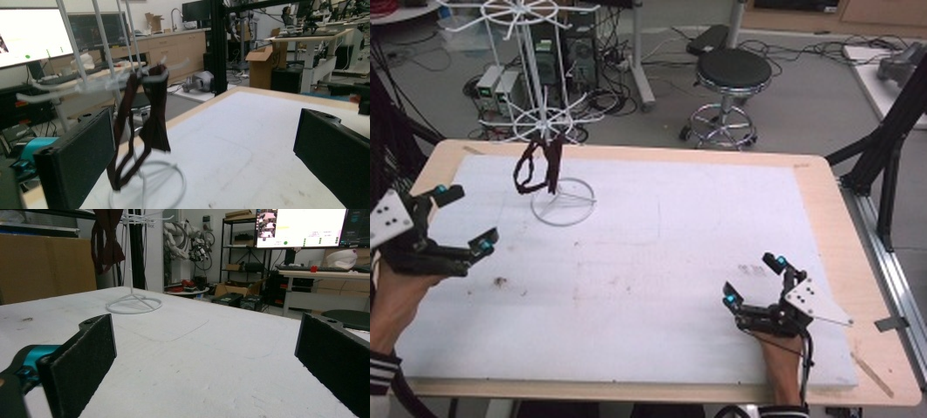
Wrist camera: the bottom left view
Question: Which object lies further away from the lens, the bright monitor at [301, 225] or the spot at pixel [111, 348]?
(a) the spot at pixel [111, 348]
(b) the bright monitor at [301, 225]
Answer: b

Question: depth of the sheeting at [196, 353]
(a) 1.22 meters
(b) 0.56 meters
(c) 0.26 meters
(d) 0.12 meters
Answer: c

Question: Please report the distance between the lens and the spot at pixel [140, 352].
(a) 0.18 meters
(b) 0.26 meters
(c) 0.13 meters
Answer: b

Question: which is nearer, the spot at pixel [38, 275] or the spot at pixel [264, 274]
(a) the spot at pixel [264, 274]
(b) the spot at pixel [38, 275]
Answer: b

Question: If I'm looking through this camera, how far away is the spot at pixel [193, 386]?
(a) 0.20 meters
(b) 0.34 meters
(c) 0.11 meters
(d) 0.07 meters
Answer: a

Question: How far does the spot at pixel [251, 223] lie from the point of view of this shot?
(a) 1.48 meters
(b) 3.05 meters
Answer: b

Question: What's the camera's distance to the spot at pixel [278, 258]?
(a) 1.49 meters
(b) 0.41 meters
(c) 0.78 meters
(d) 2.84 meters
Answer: d

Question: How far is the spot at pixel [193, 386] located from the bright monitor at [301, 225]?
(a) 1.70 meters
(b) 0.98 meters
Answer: a

